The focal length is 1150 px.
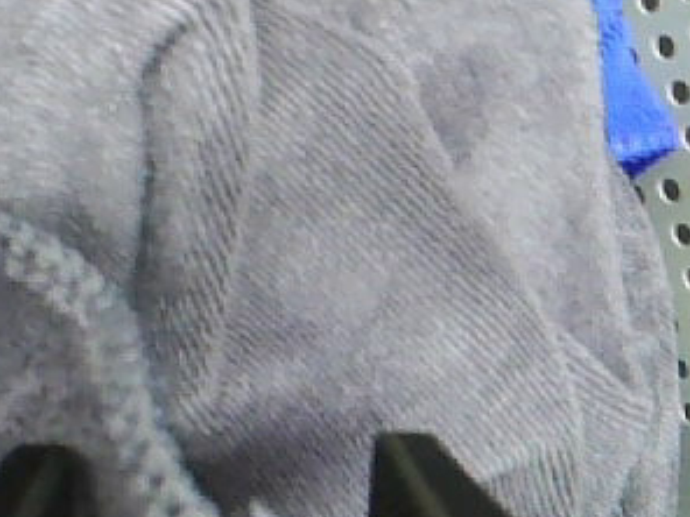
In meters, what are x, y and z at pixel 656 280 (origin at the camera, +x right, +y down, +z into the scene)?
(0.063, 0.004, 0.245)

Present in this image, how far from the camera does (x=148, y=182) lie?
0.460 feet

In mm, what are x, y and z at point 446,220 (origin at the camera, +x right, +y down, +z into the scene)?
(16, -6, 181)

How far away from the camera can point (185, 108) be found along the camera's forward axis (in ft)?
0.467

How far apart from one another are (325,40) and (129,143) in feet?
0.148

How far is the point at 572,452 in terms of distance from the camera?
19.7 cm

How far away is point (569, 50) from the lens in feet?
0.643

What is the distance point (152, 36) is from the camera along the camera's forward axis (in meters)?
0.138

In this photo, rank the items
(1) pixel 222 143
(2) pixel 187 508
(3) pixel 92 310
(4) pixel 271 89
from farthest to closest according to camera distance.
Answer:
(4) pixel 271 89
(1) pixel 222 143
(3) pixel 92 310
(2) pixel 187 508

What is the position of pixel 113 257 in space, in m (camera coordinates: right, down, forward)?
(-0.028, 0.000, 0.137)

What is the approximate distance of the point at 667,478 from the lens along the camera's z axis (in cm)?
25.6

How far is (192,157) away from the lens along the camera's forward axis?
5.66 inches

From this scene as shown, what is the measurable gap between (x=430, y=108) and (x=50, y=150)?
0.080m

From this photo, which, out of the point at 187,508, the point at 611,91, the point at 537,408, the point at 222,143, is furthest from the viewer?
the point at 611,91

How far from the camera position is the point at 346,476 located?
0.180 m

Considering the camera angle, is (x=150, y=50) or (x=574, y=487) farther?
(x=574, y=487)

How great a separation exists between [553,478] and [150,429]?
107 millimetres

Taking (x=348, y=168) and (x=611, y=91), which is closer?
(x=348, y=168)

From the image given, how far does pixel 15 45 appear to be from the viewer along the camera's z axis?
13.2 cm

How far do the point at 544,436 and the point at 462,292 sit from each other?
2.9 cm

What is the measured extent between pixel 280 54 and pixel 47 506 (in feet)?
0.284

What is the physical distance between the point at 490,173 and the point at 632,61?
0.072 meters
